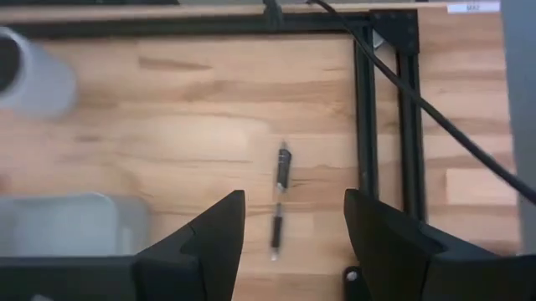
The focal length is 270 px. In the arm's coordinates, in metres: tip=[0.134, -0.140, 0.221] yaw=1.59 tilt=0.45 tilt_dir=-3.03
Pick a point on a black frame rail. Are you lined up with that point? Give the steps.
Black frame rail: at (394, 23)
Spot straight below the gripper: (286, 184)
Gap right in the image ~ 0.136 m
Gap up in the image ~ 0.201 m
Image right, in the arm's axes = (cos(yaw), sin(yaw)) = (cos(1.59), sin(1.59)) = (-0.019, 1.000)
Image up, in the arm's axes = (-sin(yaw), cos(yaw)) = (-1.000, -0.019)
Move = gap right * image right + gap up * image up = 0.136 * (-0.019, 1.000) + 0.201 * (-1.000, -0.019) = (-0.204, 0.132) m
Goal = tip + move = (0.134, -0.140) + (-0.204, 0.132) = (-0.070, -0.008) m
Distance to move = sqrt((-0.204)**2 + 0.132**2) = 0.243 m
Lined up (within 0.02 m)? 0.243 >= 0.02, so no
